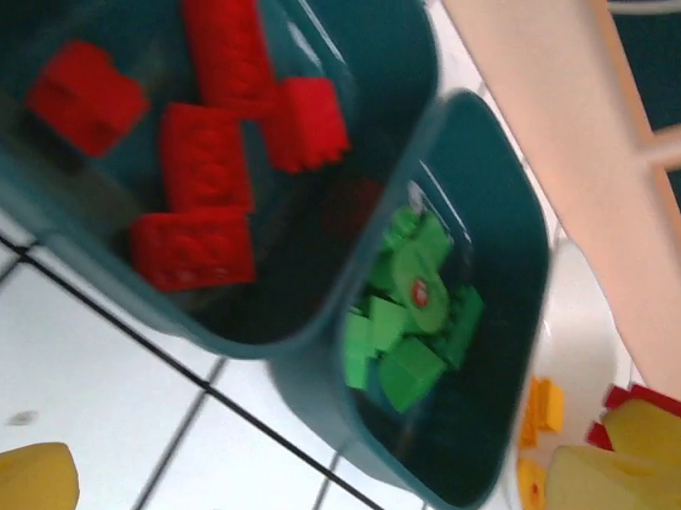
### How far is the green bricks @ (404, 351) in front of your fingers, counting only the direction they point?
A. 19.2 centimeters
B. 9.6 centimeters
A

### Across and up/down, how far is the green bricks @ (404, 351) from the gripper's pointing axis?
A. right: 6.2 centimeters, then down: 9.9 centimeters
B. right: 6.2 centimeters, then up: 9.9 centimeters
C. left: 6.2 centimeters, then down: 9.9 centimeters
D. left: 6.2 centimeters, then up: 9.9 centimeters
A

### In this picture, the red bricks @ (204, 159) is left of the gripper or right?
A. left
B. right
A

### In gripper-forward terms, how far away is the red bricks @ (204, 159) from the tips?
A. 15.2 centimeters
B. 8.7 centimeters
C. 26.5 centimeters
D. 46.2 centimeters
A

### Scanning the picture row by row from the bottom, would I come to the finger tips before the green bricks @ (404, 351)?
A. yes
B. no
A

